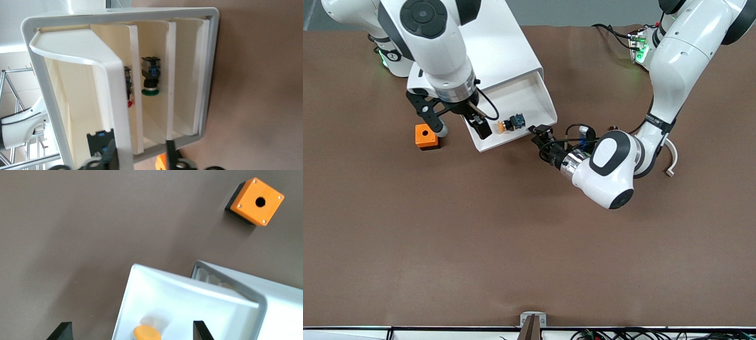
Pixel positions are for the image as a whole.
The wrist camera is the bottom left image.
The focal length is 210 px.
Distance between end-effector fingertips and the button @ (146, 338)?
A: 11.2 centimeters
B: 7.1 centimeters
A
